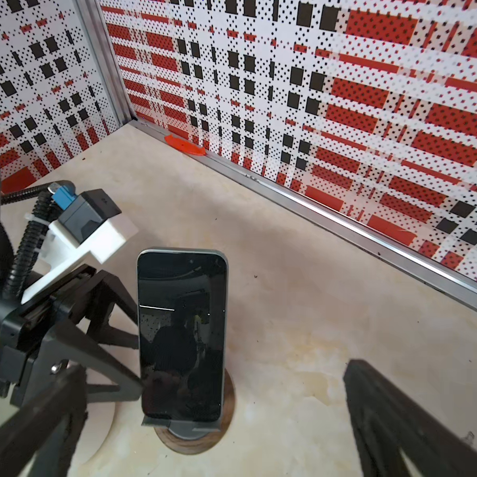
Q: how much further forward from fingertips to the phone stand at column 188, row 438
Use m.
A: 0.095 meters
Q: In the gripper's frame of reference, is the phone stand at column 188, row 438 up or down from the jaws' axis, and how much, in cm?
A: 20.9 centimeters down
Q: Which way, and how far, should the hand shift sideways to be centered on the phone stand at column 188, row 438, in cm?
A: 2.7 centimeters to the left
